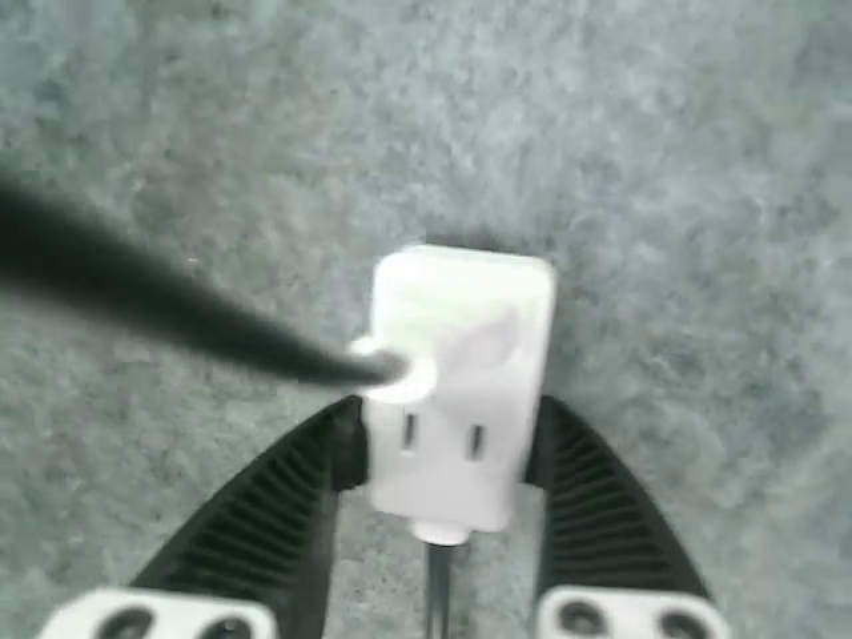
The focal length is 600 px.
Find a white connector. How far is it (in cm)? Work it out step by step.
Location: (469, 313)
Endpoints: (386, 386), (536, 408)
Size in the image = √((536 − 386)² + (408 − 386)²) = 152 px
Real size ≈ 2.7 cm
Depth = focal length × real size / size in the image = 600 × 2.7 / 152 = 10.7 cm
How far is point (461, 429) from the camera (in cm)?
11.0
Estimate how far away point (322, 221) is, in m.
0.12
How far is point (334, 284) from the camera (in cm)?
12.1
